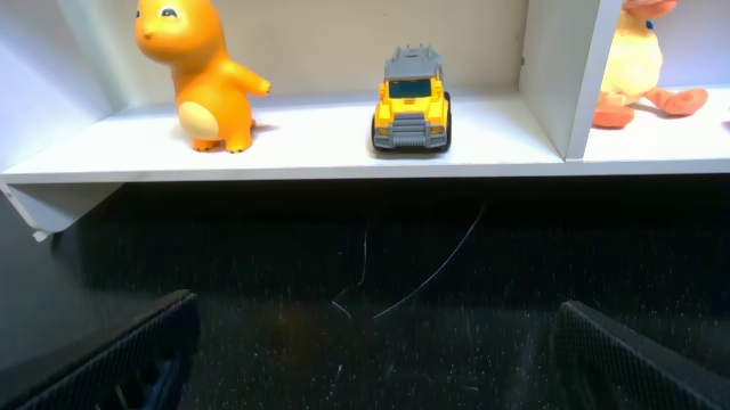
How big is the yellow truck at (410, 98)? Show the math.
Actual size: about 8.2 cm
Edges: (410, 47), (410, 148)
Size in pixels = 148 - 47 = 101 px
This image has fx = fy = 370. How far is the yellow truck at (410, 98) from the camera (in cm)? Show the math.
Distance = focal length * actual size / size in pixels = 370 * 8.2 / 101 = 30.0 cm
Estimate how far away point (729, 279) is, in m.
0.284
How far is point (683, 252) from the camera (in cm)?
31.1
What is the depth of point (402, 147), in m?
0.313
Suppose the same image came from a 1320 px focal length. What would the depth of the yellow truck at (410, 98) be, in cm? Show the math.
Distance = focal length * actual size / size in pixels = 1320 * 8.2 / 101 = 107.2 cm
